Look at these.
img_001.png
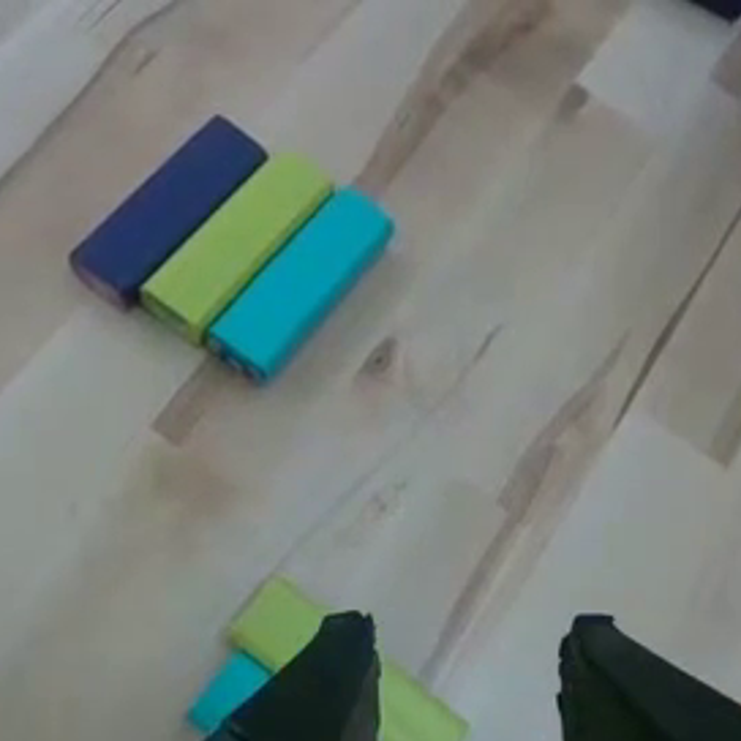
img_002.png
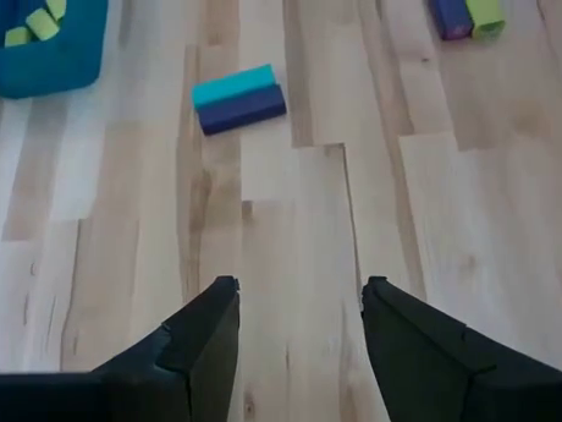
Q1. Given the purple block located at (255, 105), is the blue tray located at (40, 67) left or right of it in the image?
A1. Left.

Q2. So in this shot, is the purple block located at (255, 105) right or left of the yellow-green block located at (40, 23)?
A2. Right.

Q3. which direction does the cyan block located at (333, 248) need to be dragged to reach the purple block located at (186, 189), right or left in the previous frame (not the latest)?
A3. Left.

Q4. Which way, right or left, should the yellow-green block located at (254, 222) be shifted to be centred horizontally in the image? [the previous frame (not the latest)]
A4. Right.

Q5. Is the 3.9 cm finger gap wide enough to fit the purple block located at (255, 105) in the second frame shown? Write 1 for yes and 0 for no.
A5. 1

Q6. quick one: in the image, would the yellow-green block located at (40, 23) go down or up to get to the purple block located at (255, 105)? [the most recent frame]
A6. Down.

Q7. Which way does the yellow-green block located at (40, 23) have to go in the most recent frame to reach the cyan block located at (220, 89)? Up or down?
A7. Down.

